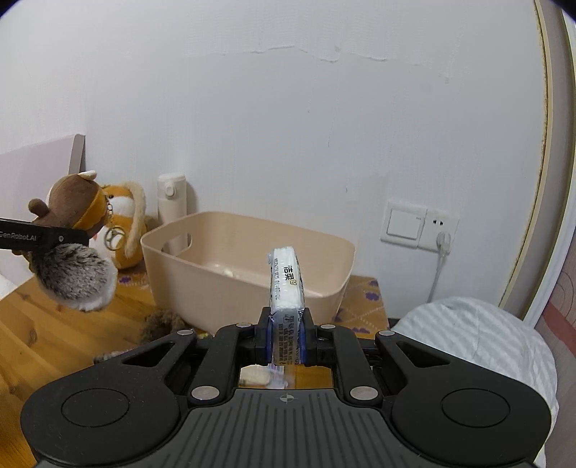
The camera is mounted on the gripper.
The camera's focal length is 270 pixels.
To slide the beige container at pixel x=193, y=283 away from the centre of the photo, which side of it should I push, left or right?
Right.
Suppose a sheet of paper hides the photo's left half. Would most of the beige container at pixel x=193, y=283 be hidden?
Yes.
